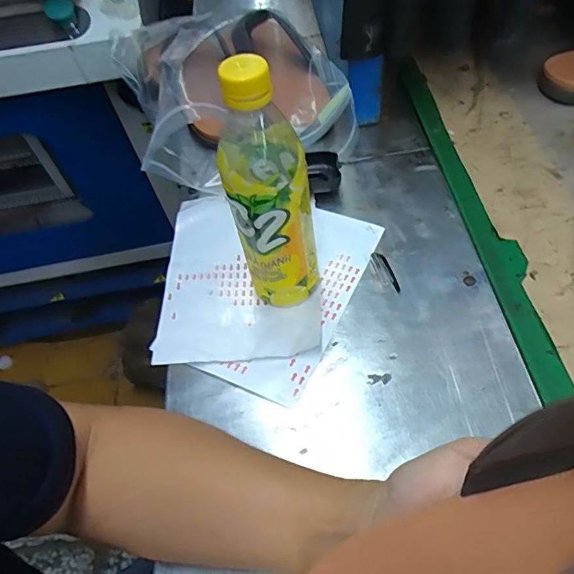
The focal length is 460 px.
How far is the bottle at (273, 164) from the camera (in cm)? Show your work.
Endpoints: (235, 55), (297, 304)
Actual span: about 19.9 cm
Span in the image = sqrt((297 - 235)^2 + (304 - 55)^2) = 257 px
Distance = focal length * actual span / span in the image = 460 * 19.9 / 257 = 35.6 cm
